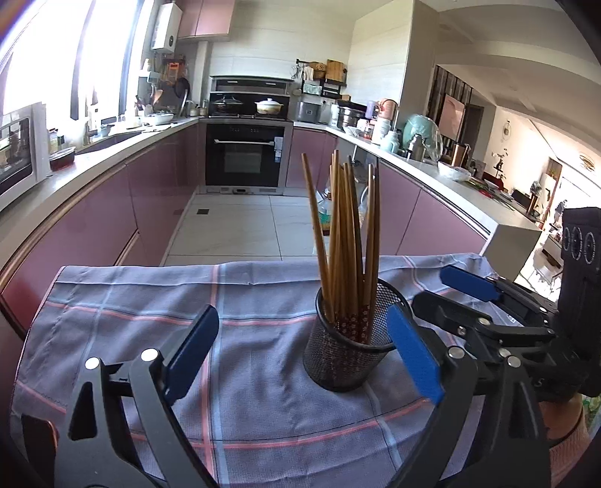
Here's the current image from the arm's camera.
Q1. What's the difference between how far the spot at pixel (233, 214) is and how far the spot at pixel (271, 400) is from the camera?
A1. 175.4 centimeters.

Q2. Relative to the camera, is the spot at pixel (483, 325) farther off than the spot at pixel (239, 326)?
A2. No.

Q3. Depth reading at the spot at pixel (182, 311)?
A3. 25.1 centimeters.

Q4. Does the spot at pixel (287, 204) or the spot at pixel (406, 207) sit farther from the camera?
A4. The spot at pixel (287, 204).

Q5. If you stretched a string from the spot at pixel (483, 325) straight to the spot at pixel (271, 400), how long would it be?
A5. 19.5 centimeters.

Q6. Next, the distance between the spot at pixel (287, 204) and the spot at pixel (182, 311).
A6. 206.9 centimeters.

